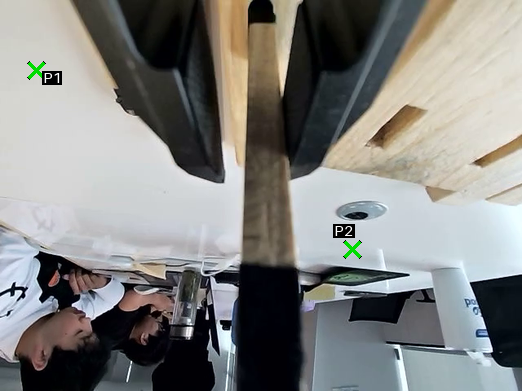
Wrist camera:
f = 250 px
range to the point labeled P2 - 19 inches.
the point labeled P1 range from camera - 6 inches.
